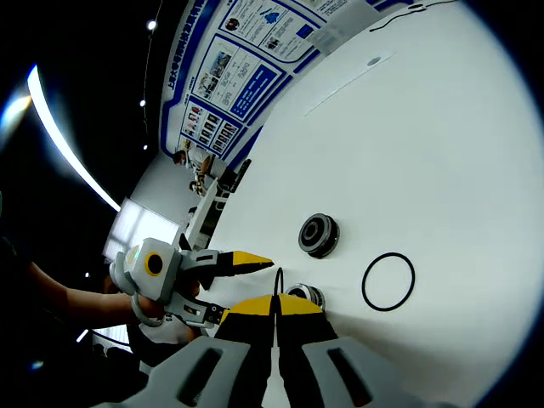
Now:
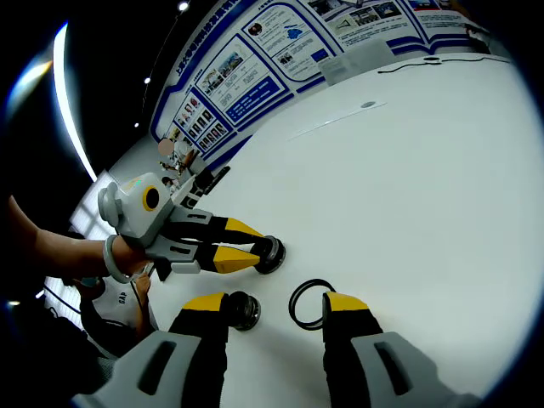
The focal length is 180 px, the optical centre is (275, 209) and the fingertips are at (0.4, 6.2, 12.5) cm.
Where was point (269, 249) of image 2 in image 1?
[321, 229]
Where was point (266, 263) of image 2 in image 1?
[322, 246]
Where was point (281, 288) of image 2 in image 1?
[346, 269]
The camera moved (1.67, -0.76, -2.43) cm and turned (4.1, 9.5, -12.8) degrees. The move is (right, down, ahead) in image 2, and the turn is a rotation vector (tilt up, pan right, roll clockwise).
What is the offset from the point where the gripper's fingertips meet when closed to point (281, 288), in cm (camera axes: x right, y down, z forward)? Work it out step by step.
In image 1: (346, 269)
Lens distortion: too large to triangulate
Depth ≈ 16.8 cm
Right of the camera ≈ 0.6 cm
Down from the camera ≈ 7.9 cm
Offset = (right, down, depth) - fingertips = (0.6, 7.9, 16.8) - (0.4, 6.2, 12.5) = (0.2, 1.7, 4.3) cm
If I closed now, would that point be between the fingertips? no
